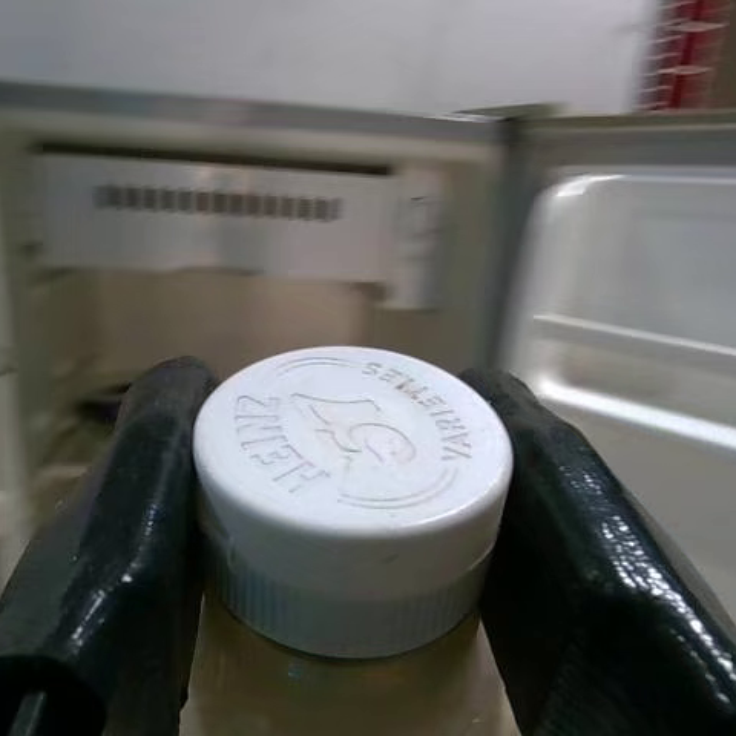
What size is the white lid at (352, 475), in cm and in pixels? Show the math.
Physical span ~ 3.9 cm
Edge pixels: (352, 347), (352, 655)
Span in the image = 655 - 347 = 308 px
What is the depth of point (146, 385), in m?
0.083
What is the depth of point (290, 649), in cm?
6.8
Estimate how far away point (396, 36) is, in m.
0.827
